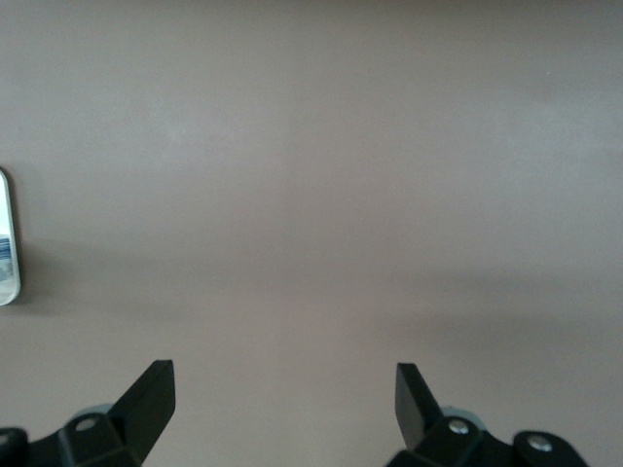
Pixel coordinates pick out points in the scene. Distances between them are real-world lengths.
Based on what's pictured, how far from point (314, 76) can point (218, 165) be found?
0.19 metres

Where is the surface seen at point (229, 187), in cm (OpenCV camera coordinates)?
(-12.4, -7.0, 55.2)

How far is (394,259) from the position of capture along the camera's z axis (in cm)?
55.5

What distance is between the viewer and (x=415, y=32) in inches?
20.19

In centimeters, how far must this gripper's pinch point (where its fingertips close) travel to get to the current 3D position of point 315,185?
40.4

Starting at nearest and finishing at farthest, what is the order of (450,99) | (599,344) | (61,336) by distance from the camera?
(450,99) → (599,344) → (61,336)

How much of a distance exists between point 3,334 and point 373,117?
66.9 centimetres

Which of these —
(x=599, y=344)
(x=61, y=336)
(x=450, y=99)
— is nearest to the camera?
(x=450, y=99)

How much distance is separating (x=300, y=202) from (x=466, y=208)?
0.24 meters

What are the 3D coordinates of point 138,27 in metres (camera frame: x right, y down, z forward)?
(-0.248, -0.294, 0.528)

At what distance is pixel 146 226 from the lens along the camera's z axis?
1.854 ft

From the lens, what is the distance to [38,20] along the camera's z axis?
0.53 meters

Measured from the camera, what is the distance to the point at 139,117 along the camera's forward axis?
1.786 feet

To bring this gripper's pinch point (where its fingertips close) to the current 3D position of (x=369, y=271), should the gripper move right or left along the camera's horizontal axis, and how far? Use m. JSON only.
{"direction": "right", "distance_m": 0.093}

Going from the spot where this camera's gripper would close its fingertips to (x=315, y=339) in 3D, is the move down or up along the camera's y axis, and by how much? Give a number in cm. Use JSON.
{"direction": "down", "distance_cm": 10.0}

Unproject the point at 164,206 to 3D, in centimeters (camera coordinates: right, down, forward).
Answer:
(-22.2, -4.2, 56.0)

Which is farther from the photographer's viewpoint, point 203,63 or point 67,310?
point 67,310

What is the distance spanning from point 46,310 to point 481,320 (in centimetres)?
67.5

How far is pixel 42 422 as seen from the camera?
616 millimetres

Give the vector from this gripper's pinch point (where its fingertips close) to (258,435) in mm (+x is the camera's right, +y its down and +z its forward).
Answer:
(-79, 263, 439)

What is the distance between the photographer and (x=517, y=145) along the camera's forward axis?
526 millimetres

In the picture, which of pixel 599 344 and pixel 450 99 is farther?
pixel 599 344

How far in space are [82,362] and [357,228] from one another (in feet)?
1.60

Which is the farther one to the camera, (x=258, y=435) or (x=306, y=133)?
(x=258, y=435)

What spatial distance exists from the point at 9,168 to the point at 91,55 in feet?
0.70

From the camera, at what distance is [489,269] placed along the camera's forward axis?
55.0 cm

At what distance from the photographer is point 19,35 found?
1.763ft
